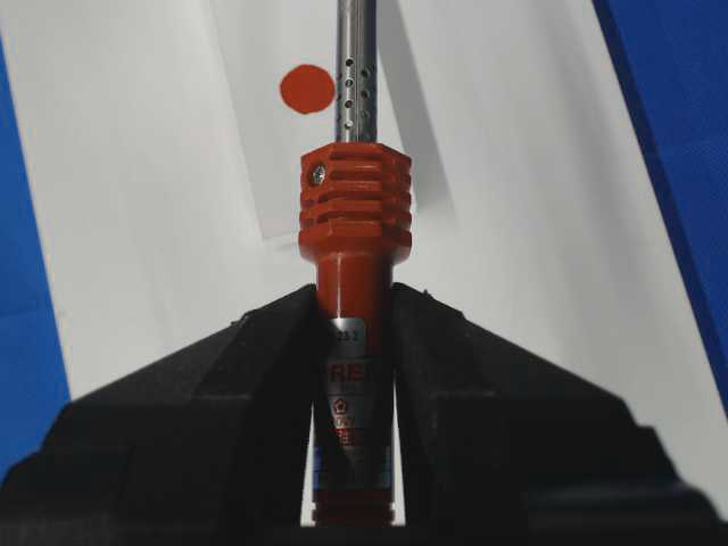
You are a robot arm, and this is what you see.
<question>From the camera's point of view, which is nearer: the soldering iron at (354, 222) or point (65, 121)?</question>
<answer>That would be the soldering iron at (354, 222).</answer>
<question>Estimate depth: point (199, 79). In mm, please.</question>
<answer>Depth: 284 mm.</answer>
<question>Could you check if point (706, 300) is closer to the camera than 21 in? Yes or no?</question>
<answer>yes</answer>
